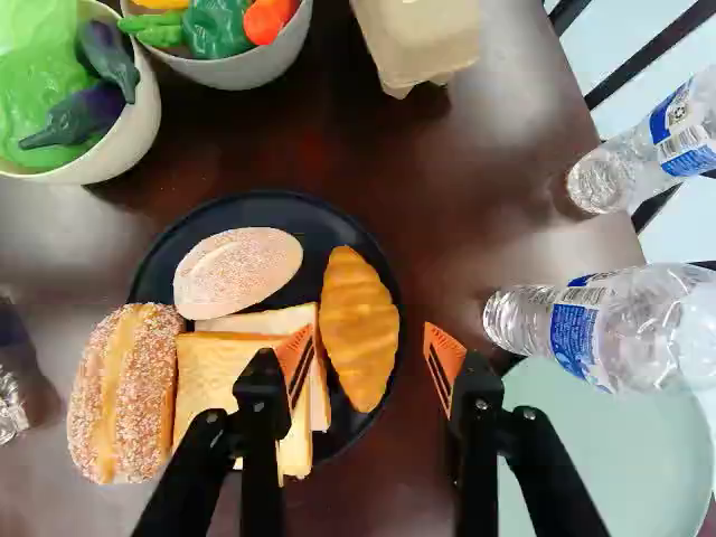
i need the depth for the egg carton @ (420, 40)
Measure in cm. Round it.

about 21 centimetres

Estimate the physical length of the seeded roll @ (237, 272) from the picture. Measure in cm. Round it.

about 11 centimetres

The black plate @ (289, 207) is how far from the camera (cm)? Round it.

about 25 centimetres

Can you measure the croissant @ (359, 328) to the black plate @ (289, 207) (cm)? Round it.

about 13 centimetres

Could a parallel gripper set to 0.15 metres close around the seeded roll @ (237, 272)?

yes

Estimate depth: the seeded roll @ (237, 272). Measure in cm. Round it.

about 21 centimetres

